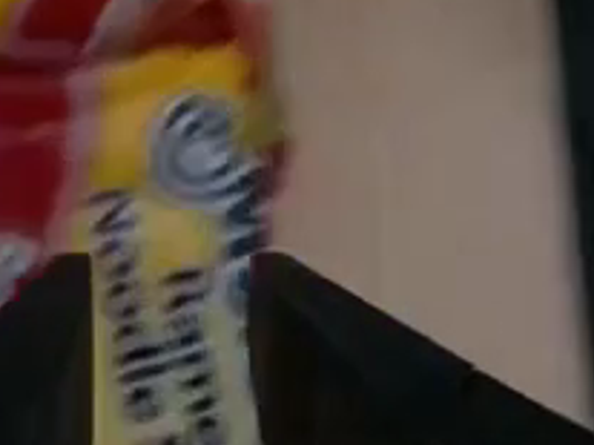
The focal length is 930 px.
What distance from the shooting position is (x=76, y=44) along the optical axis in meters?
0.17

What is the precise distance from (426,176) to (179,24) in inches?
4.33

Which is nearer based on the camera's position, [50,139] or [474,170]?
[50,139]

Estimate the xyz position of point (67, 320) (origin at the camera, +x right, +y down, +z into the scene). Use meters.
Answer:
(-0.021, 0.009, 0.082)

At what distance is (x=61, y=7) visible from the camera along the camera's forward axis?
17.1cm

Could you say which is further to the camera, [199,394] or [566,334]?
[566,334]

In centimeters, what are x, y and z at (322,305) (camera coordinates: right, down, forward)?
(0.2, 0.8, 9.1)

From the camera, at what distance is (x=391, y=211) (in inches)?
10.21

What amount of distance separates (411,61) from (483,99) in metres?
0.03

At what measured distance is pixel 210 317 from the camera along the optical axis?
16.6 cm

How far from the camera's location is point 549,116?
11.82 inches

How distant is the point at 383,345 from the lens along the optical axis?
83mm

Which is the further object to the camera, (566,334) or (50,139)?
(566,334)

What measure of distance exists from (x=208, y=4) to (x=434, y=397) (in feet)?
0.42

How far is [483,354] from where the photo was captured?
26.7 cm

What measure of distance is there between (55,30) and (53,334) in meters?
0.11

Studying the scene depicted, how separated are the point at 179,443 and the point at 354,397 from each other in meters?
0.09

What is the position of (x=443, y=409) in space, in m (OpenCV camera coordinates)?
(0.010, 0.013, 0.072)

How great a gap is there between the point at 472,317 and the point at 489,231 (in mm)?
26

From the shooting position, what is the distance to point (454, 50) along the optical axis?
0.28 meters

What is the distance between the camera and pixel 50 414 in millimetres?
70
